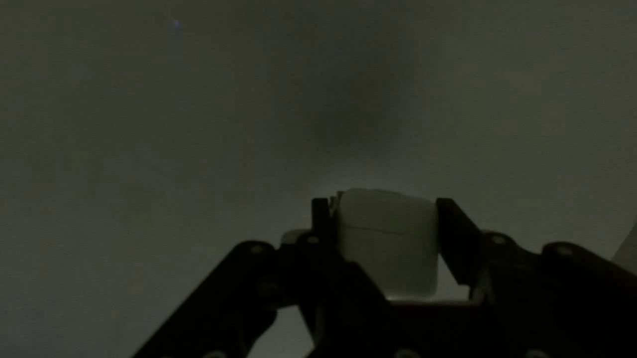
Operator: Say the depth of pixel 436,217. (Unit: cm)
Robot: Roughly 15.9 cm from the viewpoint.
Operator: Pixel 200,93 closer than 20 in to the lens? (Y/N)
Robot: Y
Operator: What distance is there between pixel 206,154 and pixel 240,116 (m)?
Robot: Approximately 0.024 m.
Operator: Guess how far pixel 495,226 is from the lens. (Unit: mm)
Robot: That's 235 mm.
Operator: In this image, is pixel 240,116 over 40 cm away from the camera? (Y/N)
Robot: N
